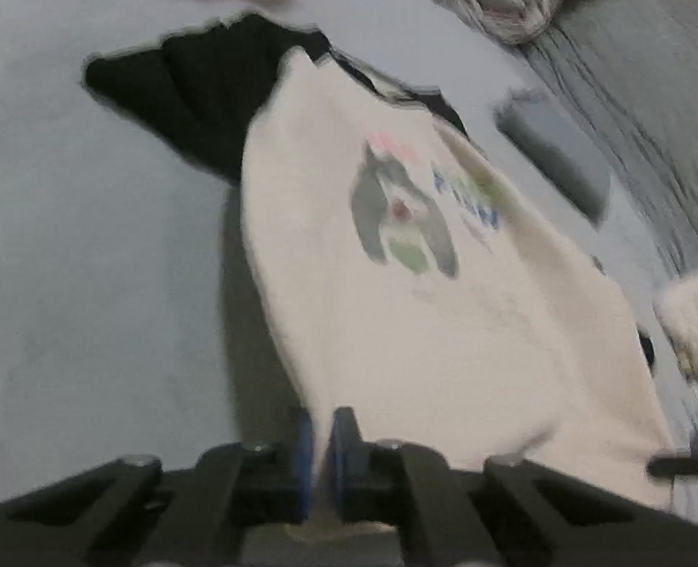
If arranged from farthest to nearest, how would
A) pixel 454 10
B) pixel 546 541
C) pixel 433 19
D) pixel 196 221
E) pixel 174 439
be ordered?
pixel 454 10 → pixel 433 19 → pixel 196 221 → pixel 174 439 → pixel 546 541

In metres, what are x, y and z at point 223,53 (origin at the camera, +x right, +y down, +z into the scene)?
(-0.077, -0.144, 0.308)

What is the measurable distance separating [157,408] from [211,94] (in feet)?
0.59

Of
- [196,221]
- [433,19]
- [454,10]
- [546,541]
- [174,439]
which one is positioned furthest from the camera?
[454,10]

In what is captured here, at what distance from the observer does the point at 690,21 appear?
39.28 inches

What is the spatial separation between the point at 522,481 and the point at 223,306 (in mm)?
156

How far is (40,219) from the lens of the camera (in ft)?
0.60

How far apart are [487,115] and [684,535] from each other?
0.67m

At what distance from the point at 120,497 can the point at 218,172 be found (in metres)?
0.21

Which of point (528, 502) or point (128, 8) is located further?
point (128, 8)

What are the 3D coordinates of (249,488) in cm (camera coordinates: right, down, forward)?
(-1.8, 3.7, 9.1)

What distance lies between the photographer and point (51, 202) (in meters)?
0.19

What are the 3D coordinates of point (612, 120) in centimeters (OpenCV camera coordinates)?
(59.8, -36.9, 107.6)

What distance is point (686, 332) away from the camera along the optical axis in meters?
0.65

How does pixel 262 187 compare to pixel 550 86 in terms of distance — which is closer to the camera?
pixel 262 187

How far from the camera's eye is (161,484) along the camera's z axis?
87mm

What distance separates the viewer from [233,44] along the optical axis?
0.32m

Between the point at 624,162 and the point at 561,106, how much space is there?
0.22 m

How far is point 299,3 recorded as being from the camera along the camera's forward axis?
505mm

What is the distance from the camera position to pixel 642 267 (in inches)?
30.07

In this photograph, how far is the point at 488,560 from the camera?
0.214 feet

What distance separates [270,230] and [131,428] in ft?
0.31

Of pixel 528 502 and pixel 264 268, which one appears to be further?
pixel 264 268
